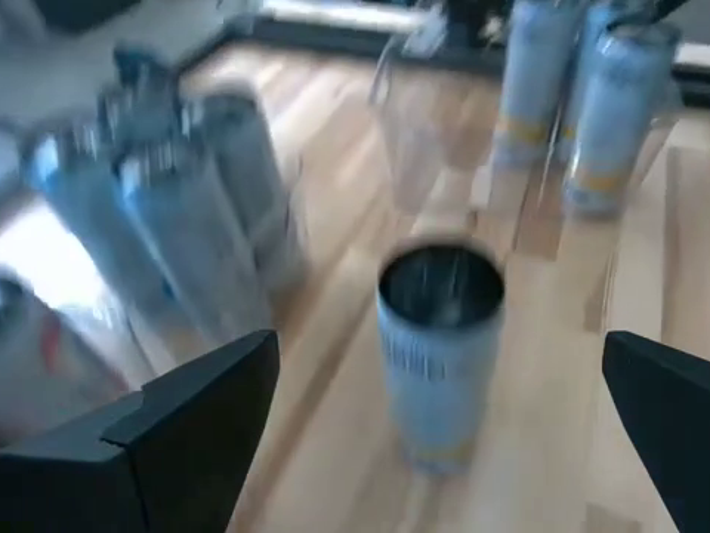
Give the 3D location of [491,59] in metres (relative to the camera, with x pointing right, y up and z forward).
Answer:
(0.176, 0.264, 0.599)

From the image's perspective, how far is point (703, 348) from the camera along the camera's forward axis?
1.070ft

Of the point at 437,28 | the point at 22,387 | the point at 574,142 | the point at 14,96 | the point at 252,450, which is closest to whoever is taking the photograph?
the point at 252,450

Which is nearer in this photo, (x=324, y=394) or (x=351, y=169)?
(x=324, y=394)

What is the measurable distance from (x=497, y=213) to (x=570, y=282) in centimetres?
9.9

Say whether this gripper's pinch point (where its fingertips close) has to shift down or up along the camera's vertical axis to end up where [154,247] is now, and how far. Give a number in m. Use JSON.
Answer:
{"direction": "up", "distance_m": 0.030}

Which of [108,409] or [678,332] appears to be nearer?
[108,409]

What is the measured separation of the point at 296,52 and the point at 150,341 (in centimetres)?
49.7

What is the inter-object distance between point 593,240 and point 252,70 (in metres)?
0.514

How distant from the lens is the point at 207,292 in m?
0.311

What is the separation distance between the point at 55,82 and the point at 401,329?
10.206 feet

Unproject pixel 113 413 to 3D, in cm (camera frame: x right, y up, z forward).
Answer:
(-3.4, -2.1, 7.1)

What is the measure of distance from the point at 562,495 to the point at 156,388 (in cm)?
27.9

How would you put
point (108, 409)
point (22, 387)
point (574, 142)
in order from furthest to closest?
point (574, 142)
point (22, 387)
point (108, 409)

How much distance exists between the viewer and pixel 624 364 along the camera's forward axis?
94 mm

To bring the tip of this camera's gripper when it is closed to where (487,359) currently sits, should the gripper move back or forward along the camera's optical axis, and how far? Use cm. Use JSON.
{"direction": "forward", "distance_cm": 10.1}

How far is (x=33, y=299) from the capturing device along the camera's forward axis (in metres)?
0.222

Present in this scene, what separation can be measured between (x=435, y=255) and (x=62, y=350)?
0.176 meters

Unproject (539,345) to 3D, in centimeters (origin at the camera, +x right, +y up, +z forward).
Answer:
(13.8, -5.9, 34.6)

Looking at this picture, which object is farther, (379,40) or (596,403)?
(379,40)

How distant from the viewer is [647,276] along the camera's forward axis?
37.5 cm

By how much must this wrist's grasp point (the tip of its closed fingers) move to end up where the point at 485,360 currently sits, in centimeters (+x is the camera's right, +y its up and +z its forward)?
(3.7, -2.2, 10.0)

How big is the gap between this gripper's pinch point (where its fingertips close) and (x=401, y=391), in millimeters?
127

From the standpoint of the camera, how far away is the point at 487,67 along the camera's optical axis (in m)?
0.604

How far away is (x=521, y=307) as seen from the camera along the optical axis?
1.216 feet

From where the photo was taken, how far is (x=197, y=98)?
31.9 centimetres

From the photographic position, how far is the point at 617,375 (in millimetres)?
97
